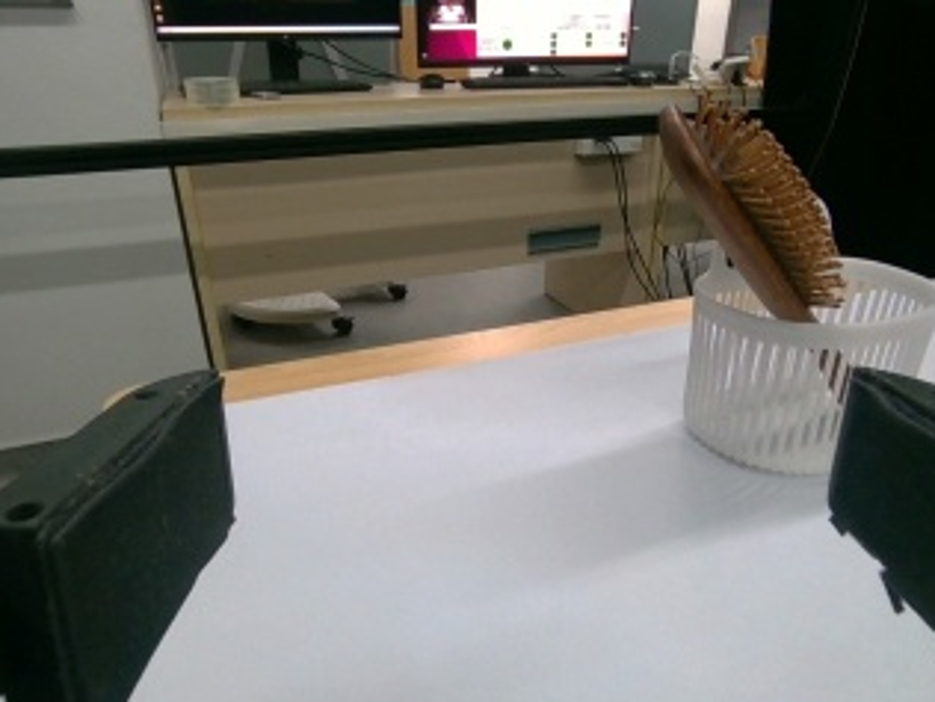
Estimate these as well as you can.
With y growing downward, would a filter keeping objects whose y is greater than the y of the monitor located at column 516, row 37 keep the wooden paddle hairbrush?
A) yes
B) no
A) yes
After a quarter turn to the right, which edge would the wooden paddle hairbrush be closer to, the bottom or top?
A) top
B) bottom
B) bottom
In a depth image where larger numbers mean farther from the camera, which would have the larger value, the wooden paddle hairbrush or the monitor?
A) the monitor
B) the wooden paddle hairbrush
A) the monitor
